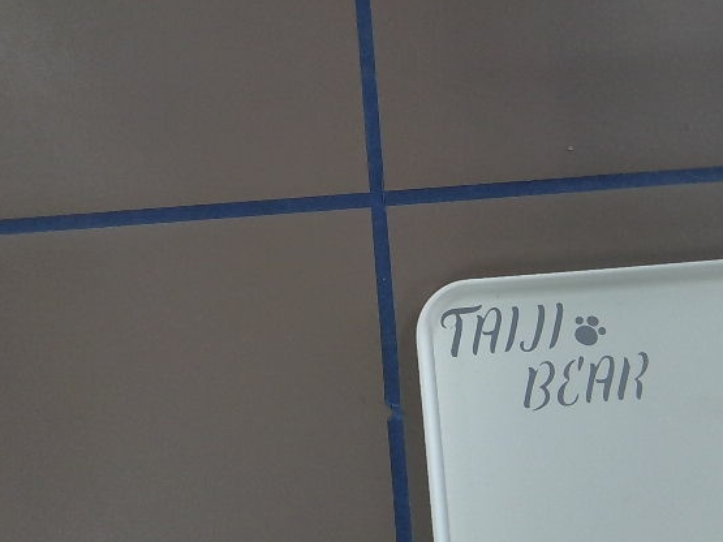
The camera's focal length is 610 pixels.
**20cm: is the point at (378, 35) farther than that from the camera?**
yes

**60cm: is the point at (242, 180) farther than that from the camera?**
no

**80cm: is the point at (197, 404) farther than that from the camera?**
no

